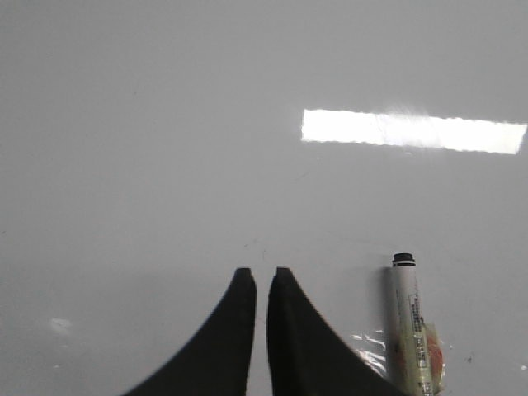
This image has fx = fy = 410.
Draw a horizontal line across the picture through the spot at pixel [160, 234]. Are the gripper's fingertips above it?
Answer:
No.
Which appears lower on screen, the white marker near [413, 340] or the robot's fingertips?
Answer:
The white marker near [413, 340].
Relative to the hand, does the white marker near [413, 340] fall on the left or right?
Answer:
Right.
